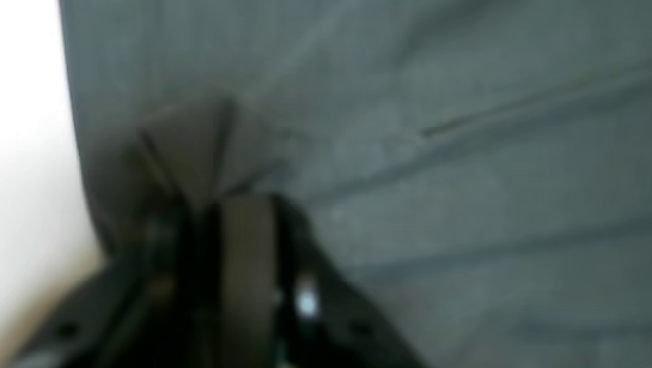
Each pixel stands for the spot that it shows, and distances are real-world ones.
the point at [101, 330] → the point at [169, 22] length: 7.3 cm
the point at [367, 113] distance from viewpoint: 13.6 cm
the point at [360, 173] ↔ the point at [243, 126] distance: 2.6 cm
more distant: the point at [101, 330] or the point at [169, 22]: the point at [169, 22]
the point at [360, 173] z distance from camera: 13.7 cm
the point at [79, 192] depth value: 13.5 cm
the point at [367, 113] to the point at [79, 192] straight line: 6.3 cm
